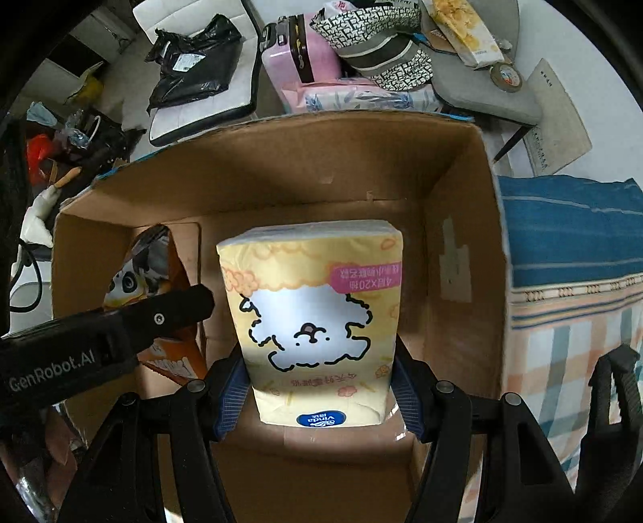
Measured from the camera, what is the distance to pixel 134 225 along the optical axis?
21.7cm

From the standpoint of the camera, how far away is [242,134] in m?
0.099

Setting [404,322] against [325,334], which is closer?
[325,334]

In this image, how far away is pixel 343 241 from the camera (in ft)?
0.255

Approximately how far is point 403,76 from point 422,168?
65.4cm

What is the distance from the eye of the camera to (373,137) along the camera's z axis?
10.4 centimetres

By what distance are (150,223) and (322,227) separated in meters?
0.228

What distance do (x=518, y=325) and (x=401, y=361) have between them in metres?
0.162

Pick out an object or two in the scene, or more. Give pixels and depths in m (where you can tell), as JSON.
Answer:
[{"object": "cardboard box", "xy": [458, 200], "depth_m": 0.114}, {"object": "black bag", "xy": [193, 76], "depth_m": 0.539}, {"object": "plaid cloth", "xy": [570, 354]}, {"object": "panda bag", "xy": [148, 281], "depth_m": 0.111}, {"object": "white dog drawing", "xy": [314, 317], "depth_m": 0.086}]

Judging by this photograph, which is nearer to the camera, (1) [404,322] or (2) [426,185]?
(2) [426,185]

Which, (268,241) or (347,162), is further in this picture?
(347,162)

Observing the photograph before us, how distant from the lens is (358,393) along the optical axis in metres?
0.097

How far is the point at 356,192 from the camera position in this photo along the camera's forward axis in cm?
17.3

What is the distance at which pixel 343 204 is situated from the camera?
193 mm

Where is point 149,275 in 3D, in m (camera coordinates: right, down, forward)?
(-0.092, 0.001, 0.111)

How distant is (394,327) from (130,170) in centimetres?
16.7

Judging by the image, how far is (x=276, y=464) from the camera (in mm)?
178

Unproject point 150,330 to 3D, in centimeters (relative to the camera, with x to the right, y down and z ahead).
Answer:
(-7.0, 2.4, 8.4)
